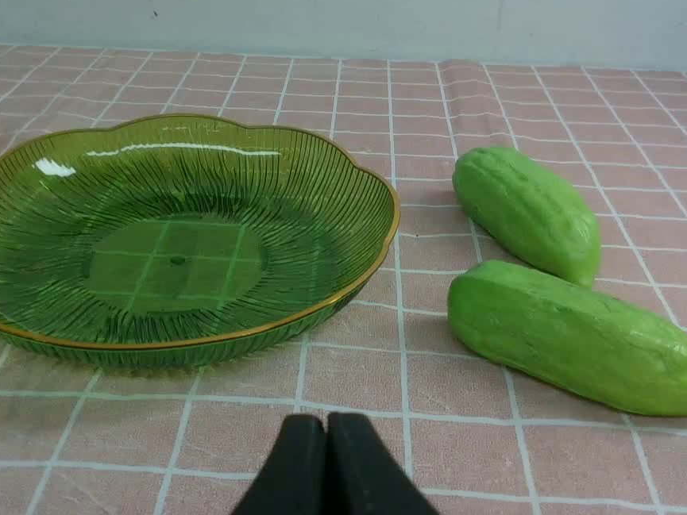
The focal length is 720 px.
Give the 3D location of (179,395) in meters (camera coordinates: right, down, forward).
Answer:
(-0.075, 0.063, 0.325)

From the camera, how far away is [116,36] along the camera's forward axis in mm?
778

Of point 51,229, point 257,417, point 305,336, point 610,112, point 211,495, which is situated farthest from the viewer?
point 610,112

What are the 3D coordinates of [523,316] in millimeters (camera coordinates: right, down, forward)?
(82, 27, 334)

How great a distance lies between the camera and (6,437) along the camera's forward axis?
0.977 feet

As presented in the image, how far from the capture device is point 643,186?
1.764ft

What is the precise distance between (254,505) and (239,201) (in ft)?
1.31

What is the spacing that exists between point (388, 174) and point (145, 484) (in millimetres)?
317

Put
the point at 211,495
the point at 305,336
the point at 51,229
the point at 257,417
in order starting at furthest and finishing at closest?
the point at 51,229 > the point at 305,336 > the point at 257,417 > the point at 211,495

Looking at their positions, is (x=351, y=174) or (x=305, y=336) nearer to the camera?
(x=305, y=336)

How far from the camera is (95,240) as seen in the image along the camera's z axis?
43.3 cm

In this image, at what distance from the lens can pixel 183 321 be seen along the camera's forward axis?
37.2 centimetres

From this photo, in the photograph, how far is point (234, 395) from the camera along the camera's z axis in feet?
1.07

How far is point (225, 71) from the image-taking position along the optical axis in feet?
2.38

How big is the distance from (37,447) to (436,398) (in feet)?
0.58

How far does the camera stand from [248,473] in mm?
289

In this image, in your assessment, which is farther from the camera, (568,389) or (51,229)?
(51,229)

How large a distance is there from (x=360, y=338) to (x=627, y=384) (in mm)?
125

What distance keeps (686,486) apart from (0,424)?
0.947 feet

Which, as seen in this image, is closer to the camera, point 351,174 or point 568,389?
point 568,389

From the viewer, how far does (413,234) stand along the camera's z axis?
18.18 inches

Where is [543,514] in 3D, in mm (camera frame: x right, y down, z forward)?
(78, 100, 283)

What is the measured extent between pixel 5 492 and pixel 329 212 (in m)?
0.25
